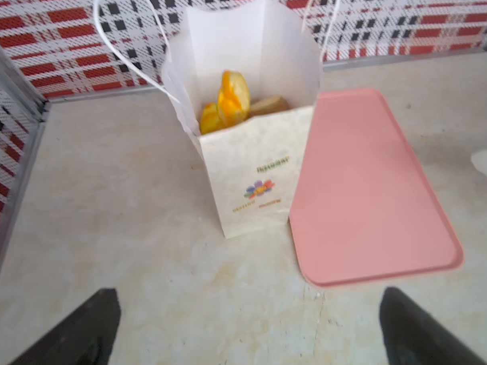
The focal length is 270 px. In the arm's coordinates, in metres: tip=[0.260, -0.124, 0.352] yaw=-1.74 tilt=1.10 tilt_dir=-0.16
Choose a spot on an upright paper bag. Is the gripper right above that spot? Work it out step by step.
Upright paper bag: pixel (252, 172)
Spot straight below the gripper: (244, 351)
Error right in the image ~ 0.009 m
Error up in the image ~ 0.150 m
Image right, in the arm's axes = (cos(yaw), sin(yaw)) = (cos(-1.74), sin(-1.74)) = (-0.168, -0.986)
Image up, in the arm's axes = (-sin(yaw), cos(yaw)) = (0.986, -0.168)
Move = error right * image right + error up * image up = 0.009 * (-0.168, -0.986) + 0.150 * (0.986, -0.168) = (0.146, -0.034) m
New position = tip + move = (0.260, -0.124) + (0.146, -0.034) = (0.406, -0.158) m
Length of the move = sqrt(0.146**2 + (-0.034)**2) = 0.150 m
Lined up (within 0.02 m)? 0.150 >= 0.02, so no
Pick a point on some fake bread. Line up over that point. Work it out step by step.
Fake bread: pixel (231, 98)
Spot straight below the gripper: (244, 351)
Error right in the image ~ -0.015 m
Error up in the image ~ 0.232 m
Image right, in the arm's axes = (cos(yaw), sin(yaw)) = (cos(-1.74), sin(-1.74)) = (-0.168, -0.986)
Image up, in the arm's axes = (-sin(yaw), cos(yaw)) = (0.986, -0.168)
Move = error right * image right + error up * image up = -0.015 * (-0.168, -0.986) + 0.232 * (0.986, -0.168) = (0.231, -0.024) m
New position = tip + move = (0.260, -0.124) + (0.231, -0.024) = (0.491, -0.148) m
Length of the move = sqrt(0.231**2 + (-0.024)**2) = 0.232 m
Lined up already (within 0.02 m)? 0.232 >= 0.02, so no
